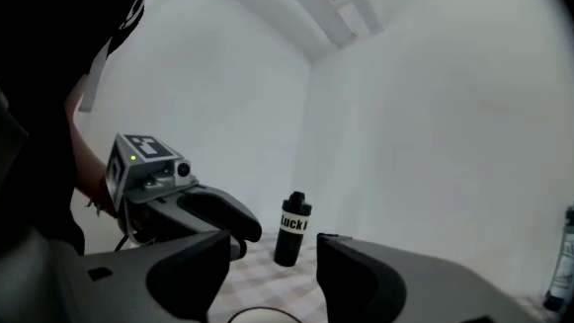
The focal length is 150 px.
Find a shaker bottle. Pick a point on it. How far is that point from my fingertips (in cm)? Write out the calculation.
Where the fingertips would meet: at (263, 230), depth ≈ 10.7 cm
Shaker bottle: at (291, 227), depth ≈ 38.0 cm
Forward = object depth − fingertip depth = 38.0 − 10.7 = 27.3 cm
Right of the fingertips ≈ 5.9 cm
Down from the fingertips ≈ 12.9 cm
Distance = √(forward² + right² + down²) = √(27.3² + 5.9² + 12.9²) = 30.8 cm
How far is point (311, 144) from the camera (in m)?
0.768
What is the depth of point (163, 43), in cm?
43.0
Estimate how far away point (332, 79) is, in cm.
75.6
